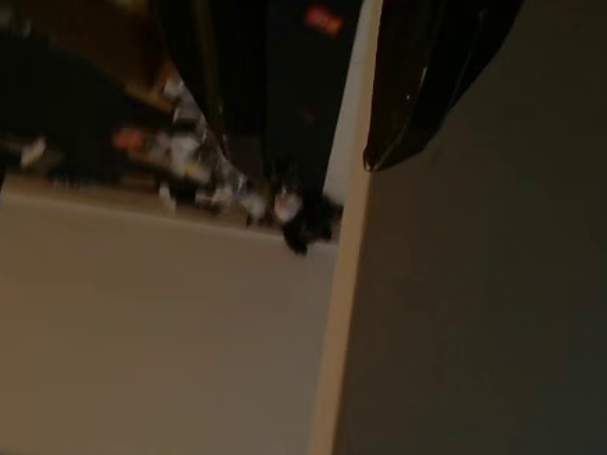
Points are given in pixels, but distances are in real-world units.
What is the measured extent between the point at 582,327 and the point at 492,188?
0.063m

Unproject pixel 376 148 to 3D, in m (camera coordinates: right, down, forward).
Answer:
(0.013, -0.015, 0.102)

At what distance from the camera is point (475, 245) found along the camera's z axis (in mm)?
220

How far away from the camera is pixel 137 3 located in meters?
1.234

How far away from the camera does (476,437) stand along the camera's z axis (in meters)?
0.191

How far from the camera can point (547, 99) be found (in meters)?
0.250

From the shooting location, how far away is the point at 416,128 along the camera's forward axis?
0.290ft

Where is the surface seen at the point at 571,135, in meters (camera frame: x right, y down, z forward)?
(0.115, -0.040, 0.245)

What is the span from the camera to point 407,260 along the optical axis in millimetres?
214

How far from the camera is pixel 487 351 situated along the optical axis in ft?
0.667

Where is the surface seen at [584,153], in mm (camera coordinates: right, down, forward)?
(119, -32, 242)

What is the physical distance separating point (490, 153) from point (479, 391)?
9.9 centimetres

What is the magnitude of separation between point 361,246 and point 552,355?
3.11 inches

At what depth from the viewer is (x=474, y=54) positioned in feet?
0.248

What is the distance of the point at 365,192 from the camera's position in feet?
0.736

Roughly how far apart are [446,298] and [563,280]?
4.8 centimetres

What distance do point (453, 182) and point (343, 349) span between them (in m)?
0.084
